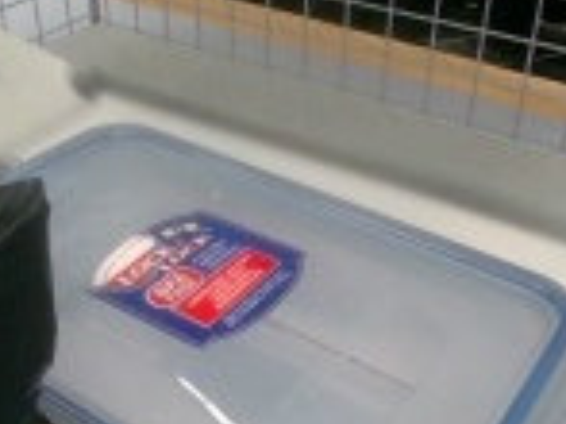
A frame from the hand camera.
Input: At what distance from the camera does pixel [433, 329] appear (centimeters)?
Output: around 22.9cm
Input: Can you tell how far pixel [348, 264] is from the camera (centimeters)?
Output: around 25.2cm
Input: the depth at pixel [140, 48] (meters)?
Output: around 0.521m
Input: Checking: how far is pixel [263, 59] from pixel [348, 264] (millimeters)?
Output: around 294mm
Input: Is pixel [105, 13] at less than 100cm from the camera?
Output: yes
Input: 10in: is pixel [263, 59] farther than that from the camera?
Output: yes
